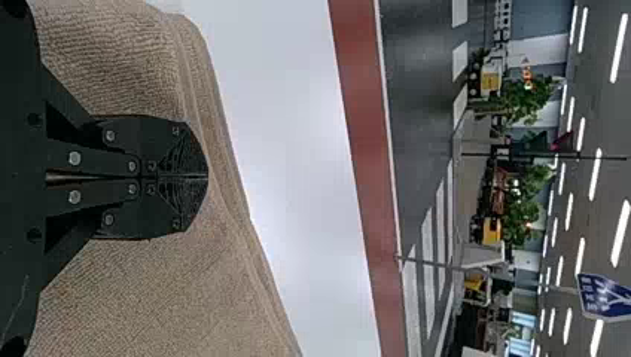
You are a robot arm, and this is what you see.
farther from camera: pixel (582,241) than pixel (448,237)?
Yes
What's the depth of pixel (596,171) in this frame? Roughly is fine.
~23 feet
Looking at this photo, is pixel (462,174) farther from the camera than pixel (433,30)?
Yes
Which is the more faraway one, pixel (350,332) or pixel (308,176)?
Pixel (350,332)
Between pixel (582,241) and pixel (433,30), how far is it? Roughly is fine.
~22 feet
